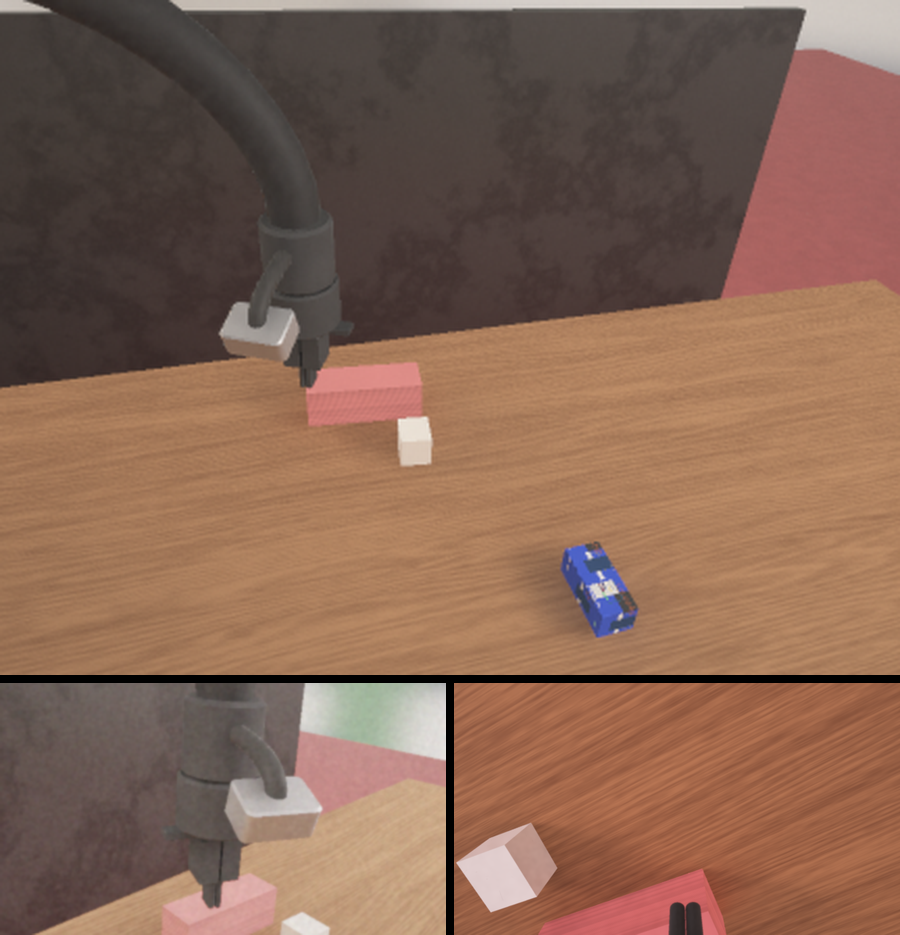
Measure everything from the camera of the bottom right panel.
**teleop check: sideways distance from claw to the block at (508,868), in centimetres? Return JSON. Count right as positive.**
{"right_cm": -9.3}

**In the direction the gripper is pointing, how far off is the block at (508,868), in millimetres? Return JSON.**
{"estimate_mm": 42}

